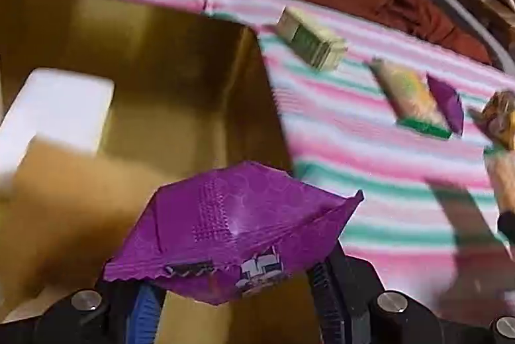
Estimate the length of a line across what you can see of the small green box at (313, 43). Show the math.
Real size: about 7.5 cm
Edges: (279, 18), (340, 63)
Size in pixels = sqrt((340 - 279)^2 + (63 - 18)^2) = 76 px
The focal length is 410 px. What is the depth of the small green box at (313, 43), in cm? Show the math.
Depth = focal length * real size / size in pixels = 410 * 7.5 / 76 = 40.5 cm
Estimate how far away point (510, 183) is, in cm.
24.4
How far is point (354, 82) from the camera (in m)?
0.39
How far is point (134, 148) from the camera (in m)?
0.24
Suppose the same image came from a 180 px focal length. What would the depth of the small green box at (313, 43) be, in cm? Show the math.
Depth = focal length * real size / size in pixels = 180 * 7.5 / 76 = 17.8 cm
